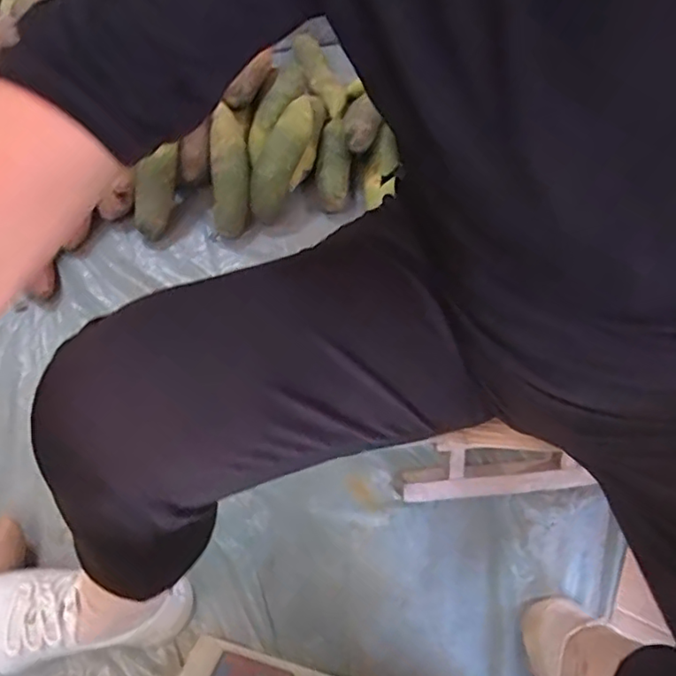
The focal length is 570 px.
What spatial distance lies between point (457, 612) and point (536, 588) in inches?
3.82

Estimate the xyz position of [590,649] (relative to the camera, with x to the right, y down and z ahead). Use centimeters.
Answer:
(23.3, 28.7, 52.9)

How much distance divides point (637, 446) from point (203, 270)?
0.649 metres

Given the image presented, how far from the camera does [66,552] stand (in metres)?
0.664

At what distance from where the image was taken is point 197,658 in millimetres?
574

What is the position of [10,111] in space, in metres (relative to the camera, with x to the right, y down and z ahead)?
(-0.169, -0.117, 0.296)

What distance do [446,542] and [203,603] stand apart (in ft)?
0.936

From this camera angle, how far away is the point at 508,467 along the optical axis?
70.9 cm

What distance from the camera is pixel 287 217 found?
0.913 meters

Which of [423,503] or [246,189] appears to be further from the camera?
[246,189]

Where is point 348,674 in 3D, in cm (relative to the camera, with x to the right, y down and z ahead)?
(1.1, 35.0, 59.6)

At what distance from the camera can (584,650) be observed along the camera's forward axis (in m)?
0.532

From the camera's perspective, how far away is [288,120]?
2.878 ft

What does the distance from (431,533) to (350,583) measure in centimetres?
11.1

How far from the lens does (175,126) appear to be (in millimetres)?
351

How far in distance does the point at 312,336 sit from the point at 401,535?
1.352ft

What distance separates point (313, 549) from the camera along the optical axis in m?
0.666

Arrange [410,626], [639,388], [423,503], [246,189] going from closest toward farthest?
[639,388] < [410,626] < [423,503] < [246,189]

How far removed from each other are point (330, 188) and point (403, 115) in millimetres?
608

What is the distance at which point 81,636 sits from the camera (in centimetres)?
52.8

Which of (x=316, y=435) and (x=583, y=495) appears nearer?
(x=316, y=435)

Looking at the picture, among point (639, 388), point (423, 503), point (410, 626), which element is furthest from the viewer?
point (423, 503)

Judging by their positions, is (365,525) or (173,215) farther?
(173,215)
